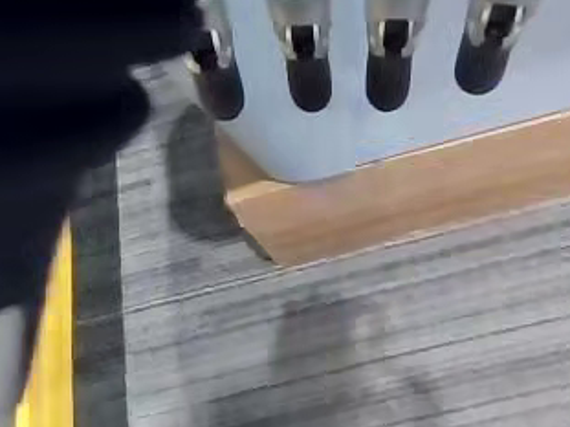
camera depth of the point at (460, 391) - 0.542 m.
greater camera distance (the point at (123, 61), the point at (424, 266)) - The point at (424, 266).
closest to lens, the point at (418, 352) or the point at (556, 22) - The point at (556, 22).
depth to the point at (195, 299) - 0.621 m.
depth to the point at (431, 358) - 0.554 m.
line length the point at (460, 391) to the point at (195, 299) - 0.282 m.
